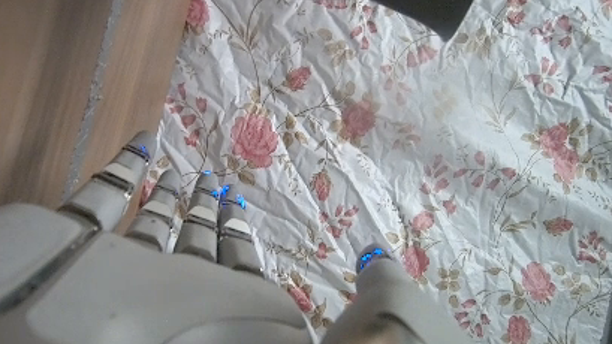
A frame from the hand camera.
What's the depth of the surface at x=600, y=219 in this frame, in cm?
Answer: 67.8cm
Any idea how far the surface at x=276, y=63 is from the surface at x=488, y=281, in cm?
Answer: 49.4cm
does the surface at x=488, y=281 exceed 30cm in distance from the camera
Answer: yep
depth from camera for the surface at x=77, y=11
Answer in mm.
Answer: 184mm
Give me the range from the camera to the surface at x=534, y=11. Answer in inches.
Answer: 24.8in
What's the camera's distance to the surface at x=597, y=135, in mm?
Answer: 672mm
